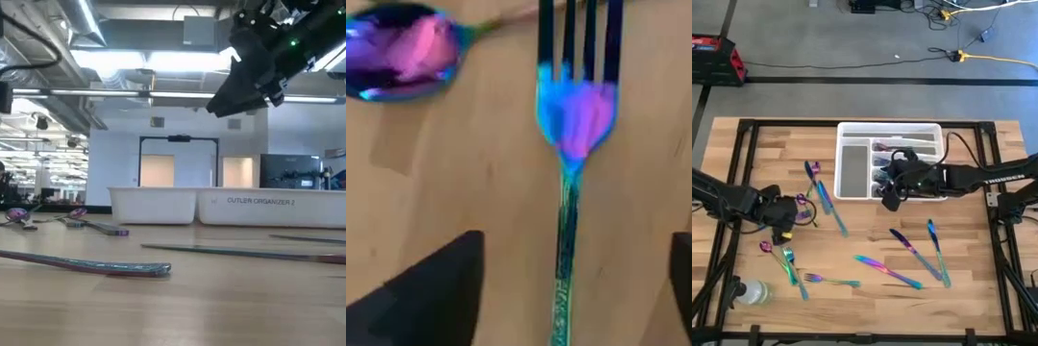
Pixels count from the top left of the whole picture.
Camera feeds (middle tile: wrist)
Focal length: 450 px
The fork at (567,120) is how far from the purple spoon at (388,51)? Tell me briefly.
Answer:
About 0.058 m apart.
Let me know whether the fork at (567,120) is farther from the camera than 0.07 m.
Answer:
Yes
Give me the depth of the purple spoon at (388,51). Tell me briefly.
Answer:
Looks like 0.134 m.
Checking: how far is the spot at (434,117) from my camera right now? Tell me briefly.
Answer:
Looks like 0.147 m.
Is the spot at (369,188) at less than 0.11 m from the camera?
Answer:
No
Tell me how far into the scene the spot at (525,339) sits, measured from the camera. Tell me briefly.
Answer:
I'd estimate 0.145 m.
